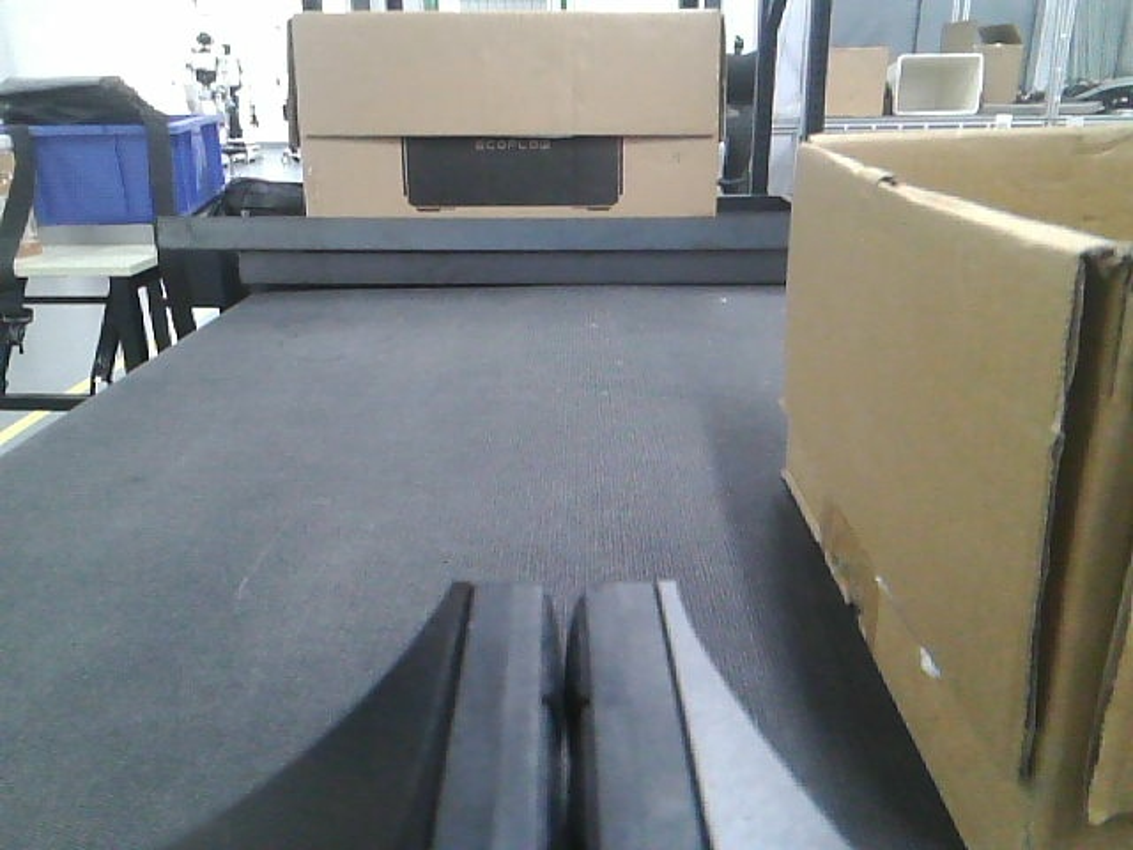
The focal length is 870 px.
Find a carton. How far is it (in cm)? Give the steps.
Pixel: (501, 114)
Edges: (300, 115), (719, 115)
Apparent size = 719 − 300 = 419 px
True size ≈ 45.2 cm
Distance from the camera = focal length × true size ÷ apparent size = 870 × 45.2 ÷ 419 = 93.9 cm
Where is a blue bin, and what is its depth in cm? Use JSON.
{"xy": [92, 167], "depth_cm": 130.5}
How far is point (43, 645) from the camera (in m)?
0.376
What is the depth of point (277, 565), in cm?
43.3
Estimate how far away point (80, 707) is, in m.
0.339
